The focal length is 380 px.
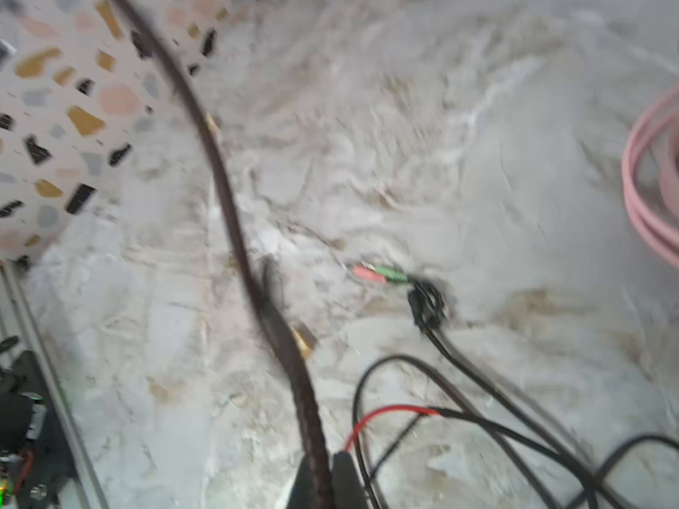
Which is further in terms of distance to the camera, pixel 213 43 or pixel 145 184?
pixel 213 43

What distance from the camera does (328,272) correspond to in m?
0.374

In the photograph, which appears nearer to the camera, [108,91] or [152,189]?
[152,189]

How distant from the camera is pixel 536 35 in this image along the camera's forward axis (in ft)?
1.307

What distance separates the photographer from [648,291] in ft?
0.897

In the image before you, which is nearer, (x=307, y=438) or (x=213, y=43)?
(x=307, y=438)

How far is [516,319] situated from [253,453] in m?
0.246

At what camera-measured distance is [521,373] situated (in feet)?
0.920

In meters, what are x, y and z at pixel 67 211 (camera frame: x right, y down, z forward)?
(-0.482, -0.071, 0.646)

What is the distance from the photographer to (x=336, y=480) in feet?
0.263

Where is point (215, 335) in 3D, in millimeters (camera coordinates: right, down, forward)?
(-133, 81, 394)

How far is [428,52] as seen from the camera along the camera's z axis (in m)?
0.447

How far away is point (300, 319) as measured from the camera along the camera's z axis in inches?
14.38

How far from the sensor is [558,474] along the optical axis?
25.0cm

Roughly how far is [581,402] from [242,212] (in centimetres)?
37.0

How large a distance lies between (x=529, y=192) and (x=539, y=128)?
2.59 inches

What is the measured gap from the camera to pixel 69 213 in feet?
2.133

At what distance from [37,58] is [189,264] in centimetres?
39.0

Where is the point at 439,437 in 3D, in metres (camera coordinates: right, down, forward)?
(0.074, 0.128, 0.282)

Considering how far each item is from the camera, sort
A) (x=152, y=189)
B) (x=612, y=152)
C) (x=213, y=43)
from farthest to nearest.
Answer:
1. (x=213, y=43)
2. (x=152, y=189)
3. (x=612, y=152)

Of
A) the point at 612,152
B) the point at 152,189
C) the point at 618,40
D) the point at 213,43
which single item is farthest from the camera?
the point at 213,43

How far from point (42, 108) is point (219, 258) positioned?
0.402 m

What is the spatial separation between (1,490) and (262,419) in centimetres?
34.5
